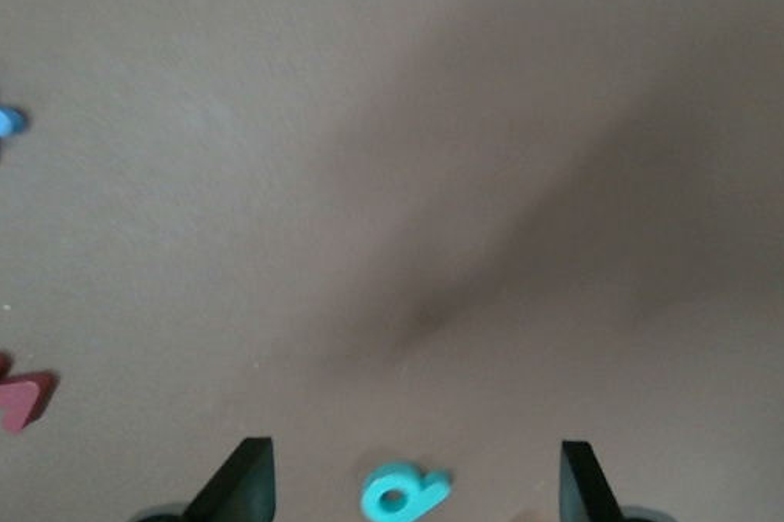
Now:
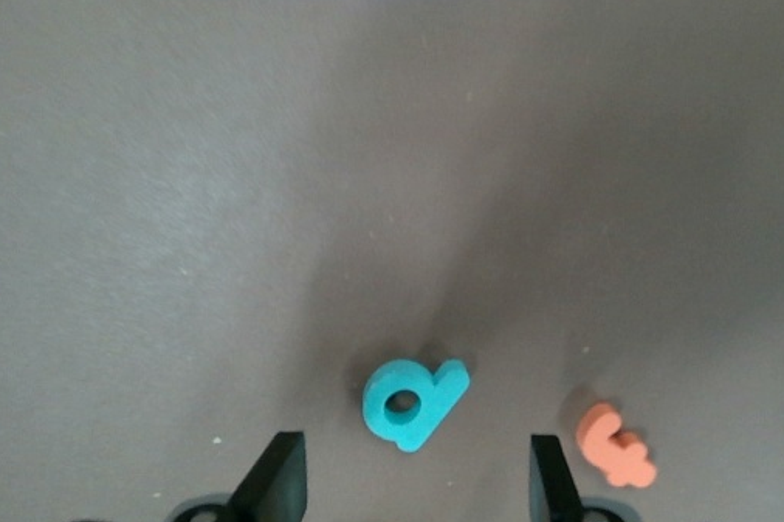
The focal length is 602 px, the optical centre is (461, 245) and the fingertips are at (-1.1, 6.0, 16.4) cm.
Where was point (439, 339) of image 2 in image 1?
[430, 453]
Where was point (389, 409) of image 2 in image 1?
[381, 501]
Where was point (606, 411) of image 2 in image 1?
out of view
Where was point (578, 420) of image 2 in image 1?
out of view
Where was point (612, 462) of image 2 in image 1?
out of view
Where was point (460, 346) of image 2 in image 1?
[447, 459]
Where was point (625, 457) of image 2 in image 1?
out of view
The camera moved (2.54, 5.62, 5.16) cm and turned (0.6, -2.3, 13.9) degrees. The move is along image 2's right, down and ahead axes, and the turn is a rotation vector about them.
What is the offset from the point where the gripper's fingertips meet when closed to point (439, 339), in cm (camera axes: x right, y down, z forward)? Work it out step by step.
In image 1: (430, 453)
Lens distortion: small
Corrected for the turn = (430, 453) rotated by (-0.6, 2.3, -13.9) degrees = (506, 459)
Disparity in y = 459 - 339 = 120 px
Pixels from centre = 459 - 245 = 214 px
Depth = (focal length * move down - pixels from centre * move ahead) / disparity = (602 * 5.62 - 214 * 5.16) / 120 = (3383.24 - 1104.24) / 120 = 2279 / 120 = 19.0 cm
Right of the camera = (x - centre x) * depth / focal length = (439 - 461) * 19.0 / 602 = -0.7 cm
Down from the camera = (y - centre y) * depth / focal length = (339 - 245) * 19.0 / 602 = 3.0 cm
From the fingertips = (right, down, depth) - fingertips = (-0.7, 3.0, 19.0) - (-1.1, 6.0, 16.4) = (0.4, -3.0, 2.6) cm
Between the fingers? no
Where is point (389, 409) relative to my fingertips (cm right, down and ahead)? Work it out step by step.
In image 1: (381, 501)
Lens distortion: small
Corrected for the turn = (381, 501) rotated by (-0.6, 2.3, -13.9) degrees = (470, 517)
Disparity in y = 517 - 409 = 108 px
Pixels from centre = 517 - 245 = 272 px
Depth = (focal length * move down - pixels from centre * move ahead) / disparity = (602 * 5.62 - 272 * 5.16) / 108 = (3383.24 - 1403.52) / 108 = 1979.72 / 108 = 18.3 cm
Right of the camera = (x - centre x) * depth / focal length = (389 - 461) * 18.3 / 602 = -2.2 cm
Down from the camera = (y - centre y) * depth / focal length = (409 - 245) * 18.3 / 602 = 5.0 cm
From the fingertips = (right, down, depth) - fingertips = (-2.2, 5.0, 18.3) - (-1.1, 6.0, 16.4) = (-1.1, -1.0, 1.9) cm
Between the fingers? no
